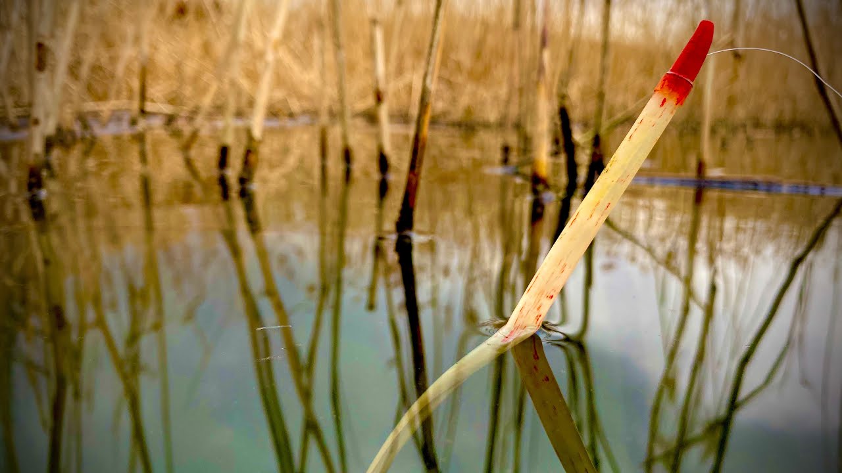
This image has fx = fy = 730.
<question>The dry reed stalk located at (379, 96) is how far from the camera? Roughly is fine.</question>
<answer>52 centimetres</answer>
